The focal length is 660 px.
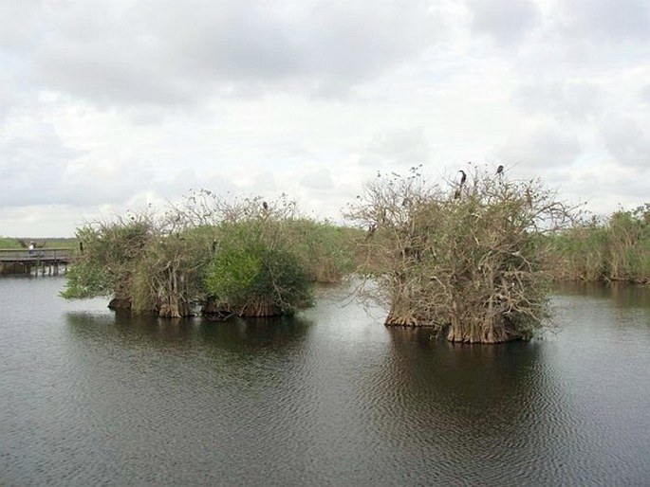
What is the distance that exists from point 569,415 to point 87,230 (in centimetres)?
2845

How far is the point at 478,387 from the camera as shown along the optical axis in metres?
19.0

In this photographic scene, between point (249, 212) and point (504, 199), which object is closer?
point (504, 199)

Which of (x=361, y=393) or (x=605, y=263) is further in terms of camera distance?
(x=605, y=263)

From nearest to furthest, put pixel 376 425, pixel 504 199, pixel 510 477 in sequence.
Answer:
pixel 510 477 → pixel 376 425 → pixel 504 199

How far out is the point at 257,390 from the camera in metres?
18.8

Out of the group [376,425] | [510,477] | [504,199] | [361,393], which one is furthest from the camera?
[504,199]

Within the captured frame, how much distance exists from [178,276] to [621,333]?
21.2m

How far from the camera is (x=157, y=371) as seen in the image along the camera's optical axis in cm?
2119

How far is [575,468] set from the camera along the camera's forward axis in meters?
12.9

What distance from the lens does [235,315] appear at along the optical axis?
34094 millimetres

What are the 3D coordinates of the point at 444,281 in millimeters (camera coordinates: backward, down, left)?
(-24938, 1457, -4534)

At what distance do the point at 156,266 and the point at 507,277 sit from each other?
18.0 m

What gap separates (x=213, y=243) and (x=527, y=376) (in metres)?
19.5

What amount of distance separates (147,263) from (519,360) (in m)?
19.7

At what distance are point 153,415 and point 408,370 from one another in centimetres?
832

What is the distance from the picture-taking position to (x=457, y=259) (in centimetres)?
2448

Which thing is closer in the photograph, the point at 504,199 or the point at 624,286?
the point at 504,199

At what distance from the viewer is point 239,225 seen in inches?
1346

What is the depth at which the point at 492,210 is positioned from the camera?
24.3 metres

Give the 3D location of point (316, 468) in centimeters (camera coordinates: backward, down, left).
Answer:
(-1294, 443, 17)

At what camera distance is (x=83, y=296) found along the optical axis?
120 ft

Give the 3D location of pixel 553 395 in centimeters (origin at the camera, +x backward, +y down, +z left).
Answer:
(-1819, 421, -632)
